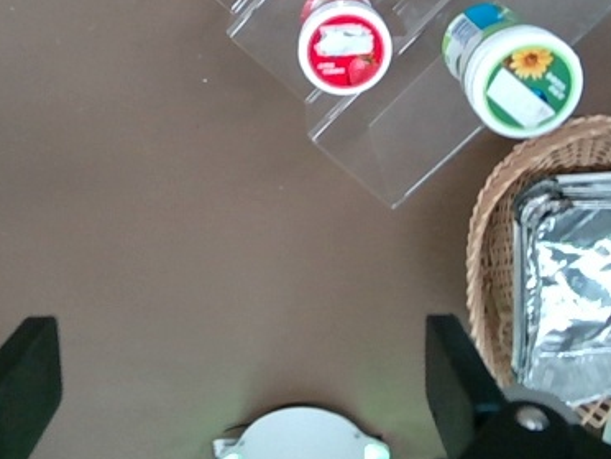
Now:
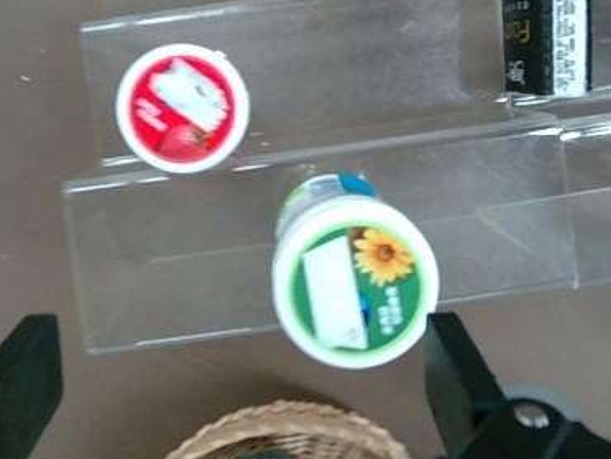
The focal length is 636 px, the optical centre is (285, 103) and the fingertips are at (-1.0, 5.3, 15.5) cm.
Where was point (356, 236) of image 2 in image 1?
[508, 63]
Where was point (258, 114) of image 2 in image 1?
[379, 1]
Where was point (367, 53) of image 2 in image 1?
out of view
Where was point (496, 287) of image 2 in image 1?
out of view
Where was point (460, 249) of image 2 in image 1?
out of view
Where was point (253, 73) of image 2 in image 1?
out of view
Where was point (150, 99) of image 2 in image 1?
[324, 60]
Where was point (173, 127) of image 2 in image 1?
[349, 65]
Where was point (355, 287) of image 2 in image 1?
[527, 88]
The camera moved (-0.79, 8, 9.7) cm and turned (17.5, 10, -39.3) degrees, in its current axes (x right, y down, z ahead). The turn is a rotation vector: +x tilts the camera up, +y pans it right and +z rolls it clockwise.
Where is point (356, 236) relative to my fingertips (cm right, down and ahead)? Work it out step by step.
Match in image 1: (508, 63)
Lens distortion: small
With the camera's turn undone = (508, 63) rotated by (-17.5, -10, 39.3) degrees = (315, 362)
Disparity in y = 362 - 236 = 126 px
Pixels from centre = 362 - 103 = 259 px
Depth = (focal length · move down - pixels from centre · move ahead) / disparity = (636 · 8 - 259 · 9.7) / 126 = (5088 - 2512.3) / 126 = 2575.7 / 126 = 20.4 cm
Right of the camera = (x - centre x) · depth / focal length = (356 - 285) · 20.4 / 636 = 2.3 cm
Down from the camera = (y - centre y) · depth / focal length = (236 - 103) · 20.4 / 636 = 4.3 cm
From the fingertips = (right, down, depth) - fingertips = (2.3, 4.3, 20.4) - (-1.0, 5.3, 15.5) = (3.3, -1.0, 4.9) cm
If I closed now, would that point be between the fingertips? no
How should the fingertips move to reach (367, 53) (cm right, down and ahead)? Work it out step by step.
Match in image 1: out of view, so can't triangulate
Depth ≈ 35.5 cm
Right of the camera = (x - centre x) · depth / focal length = (367 - 285) · 35.5 / 636 = 4.6 cm
Down from the camera = (y - centre y) · depth / focal length = (53 - 103) · 35.5 / 636 = -2.8 cm
From the fingertips = (right, down, depth) - fingertips = (4.6, -2.8, 35.5) - (-1.0, 5.3, 15.5) = (5.6, -8.1, 20.0) cm
If I closed now, would that point be between the fingertips? no
